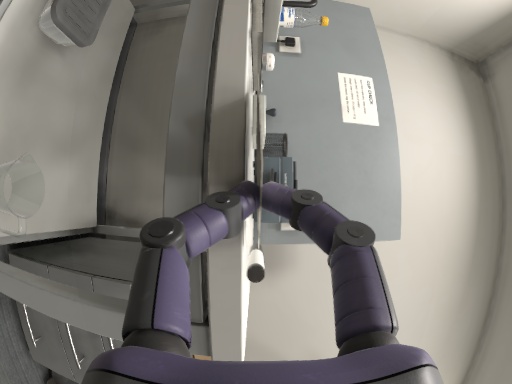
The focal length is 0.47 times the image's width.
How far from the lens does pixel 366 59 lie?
2.654 feet

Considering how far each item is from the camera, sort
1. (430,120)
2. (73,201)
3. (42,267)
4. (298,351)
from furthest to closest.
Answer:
(430,120)
(298,351)
(73,201)
(42,267)

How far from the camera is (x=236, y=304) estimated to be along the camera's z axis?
0.496 feet

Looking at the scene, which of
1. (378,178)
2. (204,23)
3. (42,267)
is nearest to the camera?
(204,23)

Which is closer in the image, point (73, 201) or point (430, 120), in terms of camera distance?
point (73, 201)

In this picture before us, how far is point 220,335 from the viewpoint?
150 millimetres

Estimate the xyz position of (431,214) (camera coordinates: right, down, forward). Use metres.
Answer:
(0.943, 0.121, 1.040)

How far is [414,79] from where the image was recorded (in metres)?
1.086

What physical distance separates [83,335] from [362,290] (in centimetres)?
73.7

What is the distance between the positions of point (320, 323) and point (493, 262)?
4.422ft

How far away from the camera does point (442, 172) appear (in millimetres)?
1054

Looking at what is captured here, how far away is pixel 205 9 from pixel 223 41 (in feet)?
0.182

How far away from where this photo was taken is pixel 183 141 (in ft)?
0.544

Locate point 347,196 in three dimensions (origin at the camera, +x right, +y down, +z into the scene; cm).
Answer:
(31.3, 1.5, 77.6)

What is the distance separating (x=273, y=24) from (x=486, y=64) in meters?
2.044

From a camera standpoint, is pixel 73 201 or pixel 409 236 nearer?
pixel 73 201

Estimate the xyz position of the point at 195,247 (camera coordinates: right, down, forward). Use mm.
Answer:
(-25, 23, 94)

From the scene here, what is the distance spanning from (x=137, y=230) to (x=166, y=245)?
2.557ft

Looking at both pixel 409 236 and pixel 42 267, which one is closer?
pixel 42 267

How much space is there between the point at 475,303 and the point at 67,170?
228.4cm

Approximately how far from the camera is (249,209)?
0.397ft

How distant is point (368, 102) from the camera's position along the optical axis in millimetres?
796

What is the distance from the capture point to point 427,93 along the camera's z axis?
3.549 ft
